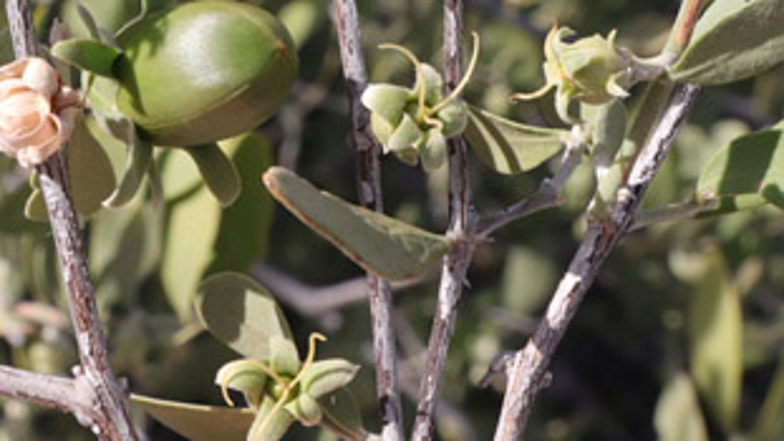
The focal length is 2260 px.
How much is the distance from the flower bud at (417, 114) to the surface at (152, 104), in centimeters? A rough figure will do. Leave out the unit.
3

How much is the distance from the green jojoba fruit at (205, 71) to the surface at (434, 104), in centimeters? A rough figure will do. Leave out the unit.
2

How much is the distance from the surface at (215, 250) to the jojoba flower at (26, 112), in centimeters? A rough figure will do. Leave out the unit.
8

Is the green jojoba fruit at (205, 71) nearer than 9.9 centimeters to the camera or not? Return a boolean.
false

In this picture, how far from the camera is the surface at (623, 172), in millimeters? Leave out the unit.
221

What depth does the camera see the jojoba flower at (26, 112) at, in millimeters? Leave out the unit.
209

